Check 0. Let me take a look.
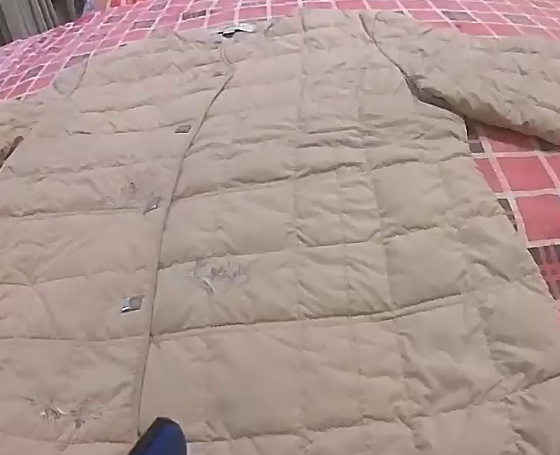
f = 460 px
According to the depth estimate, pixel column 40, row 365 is twenty-six centimetres from the camera.
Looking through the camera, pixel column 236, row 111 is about forty-one centimetres away.
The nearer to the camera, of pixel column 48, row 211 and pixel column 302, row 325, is pixel column 302, row 325.
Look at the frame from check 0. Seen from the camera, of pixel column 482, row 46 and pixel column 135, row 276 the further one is pixel column 482, row 46.
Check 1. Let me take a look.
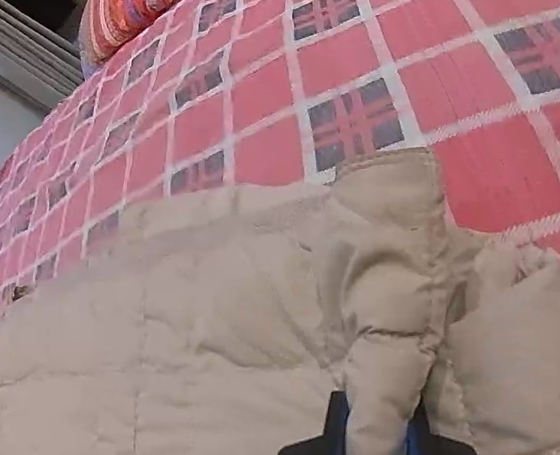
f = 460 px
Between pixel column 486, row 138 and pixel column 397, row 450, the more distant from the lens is pixel column 486, row 138.
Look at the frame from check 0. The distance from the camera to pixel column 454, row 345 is twenty-two centimetres.
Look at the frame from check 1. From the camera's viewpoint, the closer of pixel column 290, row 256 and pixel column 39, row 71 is pixel column 290, row 256.
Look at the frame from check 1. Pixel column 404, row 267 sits ten centimetres from the camera.
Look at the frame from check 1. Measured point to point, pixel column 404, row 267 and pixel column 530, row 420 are five centimetres apart.
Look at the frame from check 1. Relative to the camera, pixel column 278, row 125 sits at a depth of twenty-two centimetres.
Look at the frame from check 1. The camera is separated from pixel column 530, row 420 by nine centimetres.
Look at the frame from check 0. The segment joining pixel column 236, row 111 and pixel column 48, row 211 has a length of nineteen centimetres.
